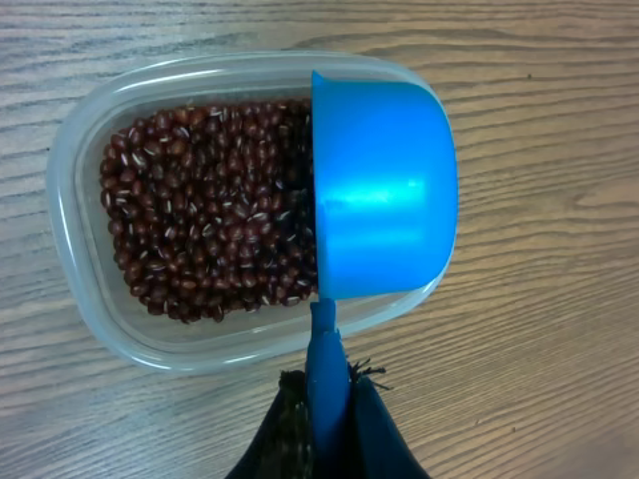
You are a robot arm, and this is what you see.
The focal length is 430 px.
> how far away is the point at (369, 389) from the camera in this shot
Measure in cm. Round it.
8
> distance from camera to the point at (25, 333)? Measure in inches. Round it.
9
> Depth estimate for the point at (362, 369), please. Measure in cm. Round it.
29
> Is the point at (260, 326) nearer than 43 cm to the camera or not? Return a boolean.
True
